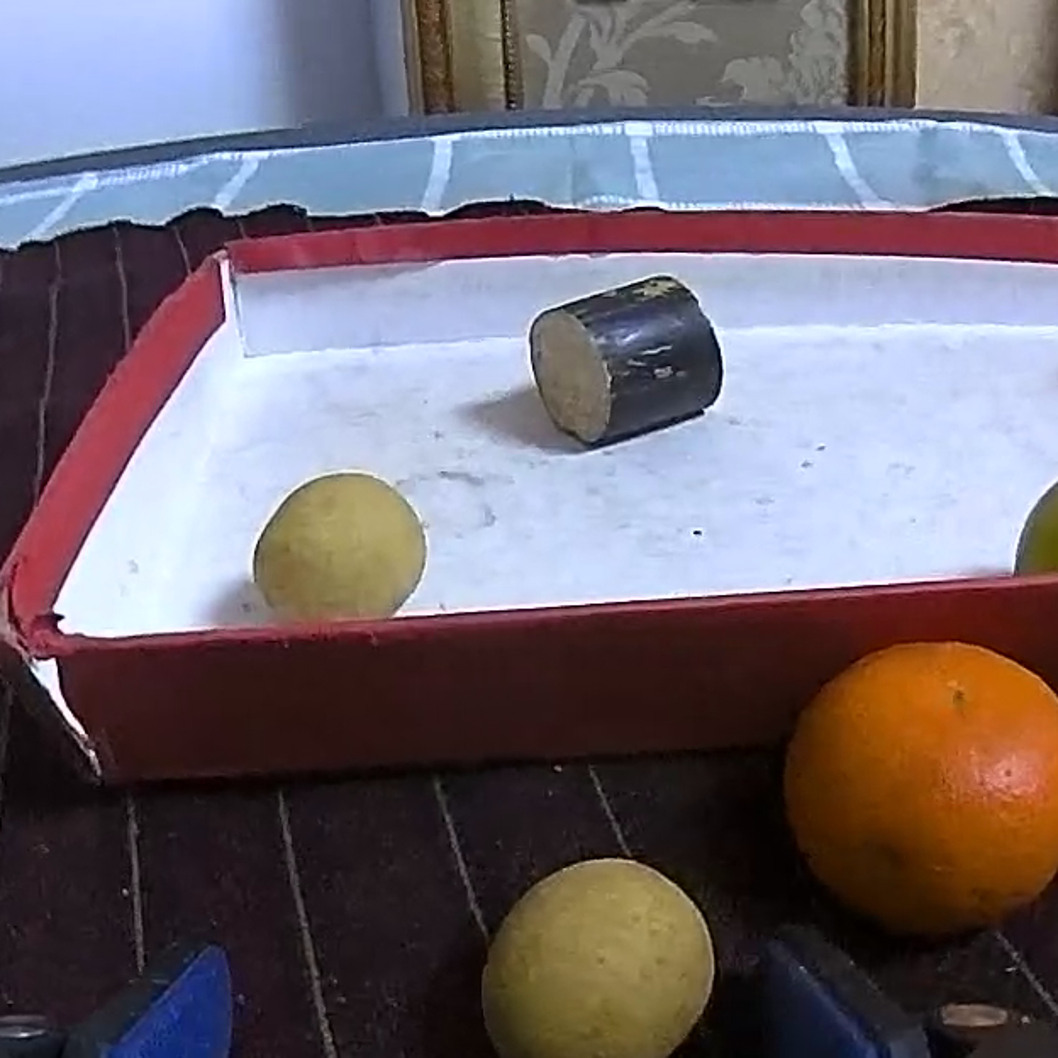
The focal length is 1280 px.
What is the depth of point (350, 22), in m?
0.870
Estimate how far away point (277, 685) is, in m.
0.183
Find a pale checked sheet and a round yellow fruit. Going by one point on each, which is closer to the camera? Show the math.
Pale checked sheet: pixel (677, 163), depth ≈ 51.8 cm
Round yellow fruit: pixel (594, 999), depth ≈ 14.3 cm
Compare the depths: 14.3 < 51.8
Closer: round yellow fruit
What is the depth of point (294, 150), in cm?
58.0
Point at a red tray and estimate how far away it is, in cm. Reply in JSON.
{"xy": [623, 682], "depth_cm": 18.7}
